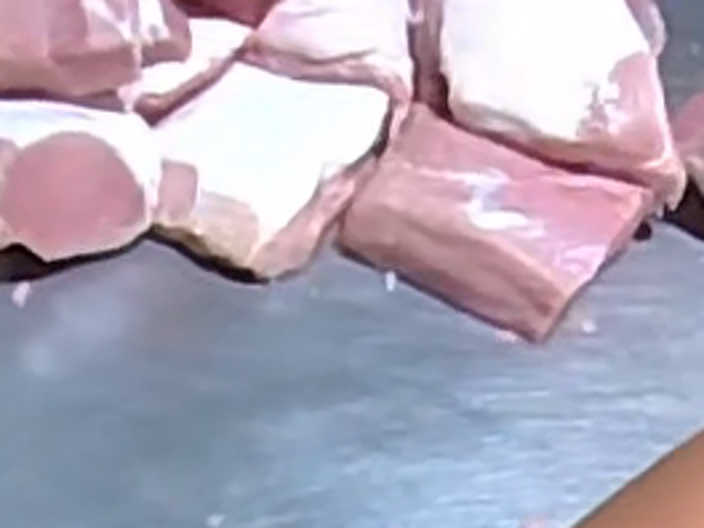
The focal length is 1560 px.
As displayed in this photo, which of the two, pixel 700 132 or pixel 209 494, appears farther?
pixel 700 132

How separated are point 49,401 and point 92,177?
136mm

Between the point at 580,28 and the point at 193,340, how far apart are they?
0.303 m

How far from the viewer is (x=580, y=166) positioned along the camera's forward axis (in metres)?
0.935

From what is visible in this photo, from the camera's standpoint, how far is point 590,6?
979 mm

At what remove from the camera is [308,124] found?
1001mm

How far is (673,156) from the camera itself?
941 mm

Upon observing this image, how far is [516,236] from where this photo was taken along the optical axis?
897 mm

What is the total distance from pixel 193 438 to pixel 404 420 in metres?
0.114

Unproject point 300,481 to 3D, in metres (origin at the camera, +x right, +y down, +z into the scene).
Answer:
(-0.027, 0.113, 0.810)

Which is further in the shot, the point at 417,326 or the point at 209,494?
the point at 417,326

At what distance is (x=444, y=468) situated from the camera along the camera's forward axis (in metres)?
0.820

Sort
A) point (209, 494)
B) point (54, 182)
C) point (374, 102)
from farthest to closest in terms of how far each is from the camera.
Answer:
point (374, 102) → point (54, 182) → point (209, 494)

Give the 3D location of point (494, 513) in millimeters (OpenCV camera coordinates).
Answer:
(73, 128, 800)

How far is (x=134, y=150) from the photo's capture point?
0.943 meters

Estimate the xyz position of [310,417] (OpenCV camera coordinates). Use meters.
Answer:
(-0.023, 0.084, 0.851)

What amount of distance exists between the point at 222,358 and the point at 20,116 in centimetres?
18.3

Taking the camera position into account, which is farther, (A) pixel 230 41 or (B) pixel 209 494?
(A) pixel 230 41

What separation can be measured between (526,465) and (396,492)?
7.3cm

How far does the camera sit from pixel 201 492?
80.4cm

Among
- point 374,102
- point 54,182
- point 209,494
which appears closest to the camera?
point 209,494

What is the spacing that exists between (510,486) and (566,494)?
0.095ft

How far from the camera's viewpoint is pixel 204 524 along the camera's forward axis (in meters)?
0.786
